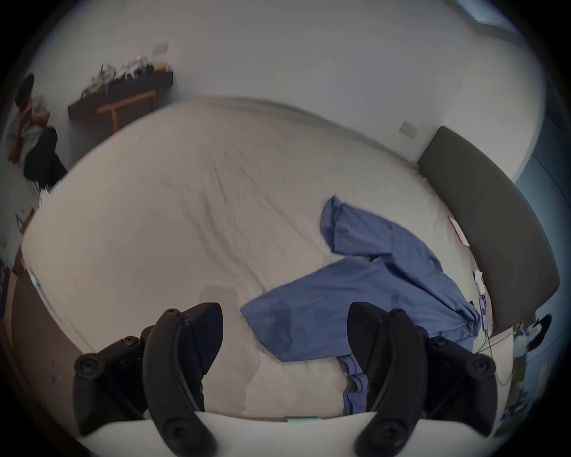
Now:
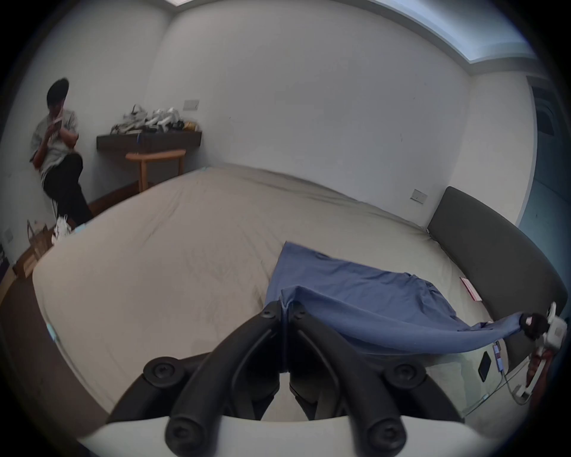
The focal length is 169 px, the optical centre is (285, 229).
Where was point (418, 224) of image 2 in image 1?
[407, 158]
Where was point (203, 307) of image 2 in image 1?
[152, 213]
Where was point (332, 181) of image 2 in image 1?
[313, 106]
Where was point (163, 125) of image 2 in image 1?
[132, 73]
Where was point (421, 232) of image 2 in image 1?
[410, 165]
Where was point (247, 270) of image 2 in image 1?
[202, 176]
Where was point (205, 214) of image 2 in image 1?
[169, 137]
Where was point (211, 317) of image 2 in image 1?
[158, 221]
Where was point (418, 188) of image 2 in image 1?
[408, 120]
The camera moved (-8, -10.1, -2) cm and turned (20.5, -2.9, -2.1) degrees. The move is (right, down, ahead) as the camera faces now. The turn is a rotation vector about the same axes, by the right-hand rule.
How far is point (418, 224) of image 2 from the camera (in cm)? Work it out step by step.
In image 1: (407, 158)
Lens distortion: too large to triangulate
Estimated depth ≈ 129.7 cm
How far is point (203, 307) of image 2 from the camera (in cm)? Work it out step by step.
In image 1: (152, 213)
Lens distortion: too large to triangulate
Estimated depth ≈ 28.9 cm
